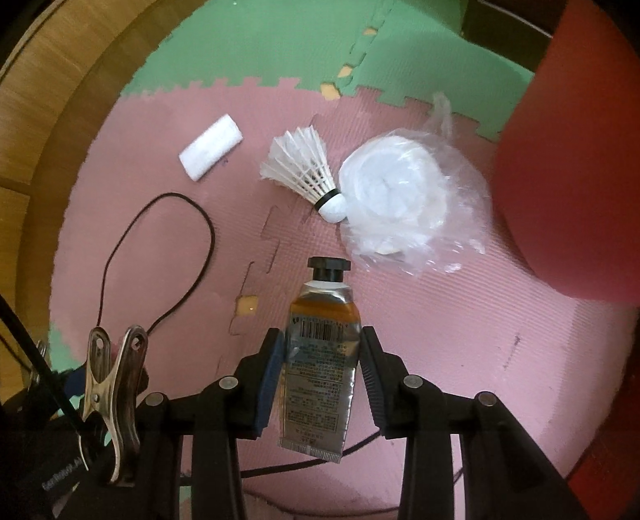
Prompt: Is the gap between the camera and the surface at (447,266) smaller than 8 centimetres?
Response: No.

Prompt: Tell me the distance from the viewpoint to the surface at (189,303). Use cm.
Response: The camera depth at the surface at (189,303) is 26 centimetres.

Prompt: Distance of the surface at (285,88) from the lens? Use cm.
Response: The surface at (285,88) appears at a camera distance of 27 centimetres.

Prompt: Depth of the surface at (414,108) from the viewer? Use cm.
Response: Seen from the camera, the surface at (414,108) lies at a depth of 24 centimetres.

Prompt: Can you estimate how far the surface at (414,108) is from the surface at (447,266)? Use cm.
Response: distance from the surface at (447,266) to the surface at (414,108) is roughly 18 centimetres

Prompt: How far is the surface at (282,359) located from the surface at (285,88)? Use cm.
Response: The distance separating the surface at (282,359) and the surface at (285,88) is roughly 32 centimetres.

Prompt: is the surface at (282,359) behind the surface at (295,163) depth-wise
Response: No.

